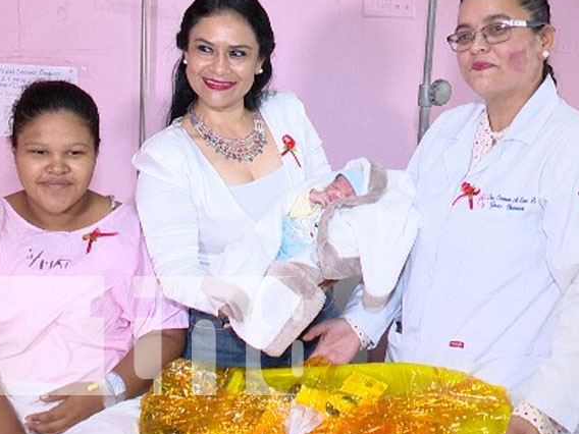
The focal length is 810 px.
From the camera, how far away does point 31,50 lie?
3066 mm

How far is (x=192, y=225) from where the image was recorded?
6.30ft

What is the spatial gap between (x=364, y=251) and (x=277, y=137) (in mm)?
462

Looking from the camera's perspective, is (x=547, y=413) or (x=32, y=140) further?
(x=32, y=140)

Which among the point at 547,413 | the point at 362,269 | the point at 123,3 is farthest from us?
the point at 123,3

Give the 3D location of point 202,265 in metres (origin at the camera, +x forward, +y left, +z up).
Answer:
(1.97, 0.21, -0.12)

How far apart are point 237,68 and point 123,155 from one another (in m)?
1.30

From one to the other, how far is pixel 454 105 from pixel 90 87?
1.46 metres

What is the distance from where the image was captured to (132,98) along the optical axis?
316 centimetres

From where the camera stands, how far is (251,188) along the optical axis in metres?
2.02

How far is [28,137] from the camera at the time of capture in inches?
73.7

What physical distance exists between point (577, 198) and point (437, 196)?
367mm

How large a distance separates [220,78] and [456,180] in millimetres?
627

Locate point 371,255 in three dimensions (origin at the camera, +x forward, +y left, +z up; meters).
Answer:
(1.83, -0.19, -0.09)

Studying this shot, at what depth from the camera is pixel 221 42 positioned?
6.56 feet

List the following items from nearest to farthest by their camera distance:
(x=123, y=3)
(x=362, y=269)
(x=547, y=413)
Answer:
(x=547, y=413) < (x=362, y=269) < (x=123, y=3)

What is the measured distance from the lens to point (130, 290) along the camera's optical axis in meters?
1.89

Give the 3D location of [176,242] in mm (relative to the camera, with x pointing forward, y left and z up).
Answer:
(1879, 262, -61)

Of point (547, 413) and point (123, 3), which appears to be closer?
point (547, 413)

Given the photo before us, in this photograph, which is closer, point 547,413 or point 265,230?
point 547,413

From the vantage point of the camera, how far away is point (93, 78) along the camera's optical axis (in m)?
3.13

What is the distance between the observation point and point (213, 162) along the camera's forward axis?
2011 millimetres

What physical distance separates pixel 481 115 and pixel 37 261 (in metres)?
1.11
